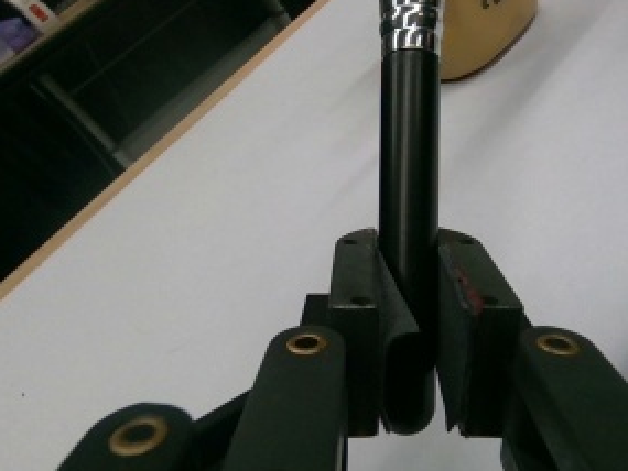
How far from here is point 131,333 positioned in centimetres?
25.1

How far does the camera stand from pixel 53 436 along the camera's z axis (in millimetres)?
226

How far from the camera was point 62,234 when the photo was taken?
0.452 metres

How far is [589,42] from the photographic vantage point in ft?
0.711

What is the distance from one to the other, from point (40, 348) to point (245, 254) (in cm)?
14.2

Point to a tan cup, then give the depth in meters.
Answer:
[490, 27], 0.230 meters

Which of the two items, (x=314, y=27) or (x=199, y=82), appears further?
(x=199, y=82)

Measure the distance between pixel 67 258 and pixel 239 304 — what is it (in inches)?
7.87

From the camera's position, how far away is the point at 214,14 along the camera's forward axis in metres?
1.649

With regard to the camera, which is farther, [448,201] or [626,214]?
[448,201]

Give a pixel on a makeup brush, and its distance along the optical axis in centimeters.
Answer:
[408,148], 8.2 centimeters

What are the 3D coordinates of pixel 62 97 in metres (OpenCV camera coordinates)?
(-0.713, -0.393, 1.443)

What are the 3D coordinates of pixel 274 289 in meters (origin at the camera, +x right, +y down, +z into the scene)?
(-0.017, 0.024, 0.215)

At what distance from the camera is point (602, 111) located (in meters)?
0.183

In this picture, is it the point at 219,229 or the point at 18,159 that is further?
the point at 18,159

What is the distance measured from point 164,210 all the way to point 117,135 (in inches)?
54.26

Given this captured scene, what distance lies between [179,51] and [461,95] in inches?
61.75

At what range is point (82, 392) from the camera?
9.34 inches

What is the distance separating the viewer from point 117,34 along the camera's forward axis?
4.971 ft
